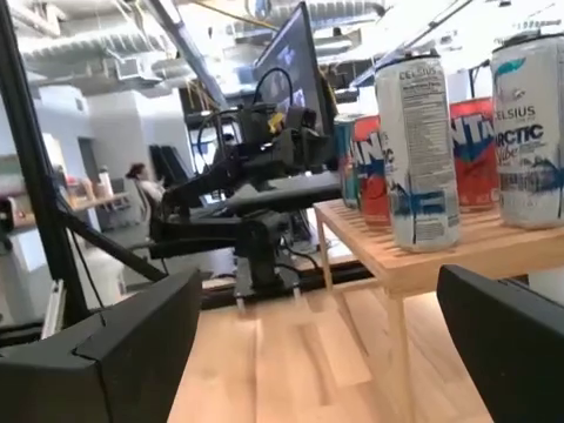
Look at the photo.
Of the spot at pixel (x=326, y=351) and the spot at pixel (x=494, y=33), the shallower in depth is the spot at pixel (x=326, y=351).
Of the spot at pixel (x=179, y=71) and the spot at pixel (x=512, y=199), the shallower in depth is the spot at pixel (x=512, y=199).
Of the spot at pixel (x=360, y=34) and the spot at pixel (x=85, y=37), the shallower in depth is the spot at pixel (x=85, y=37).
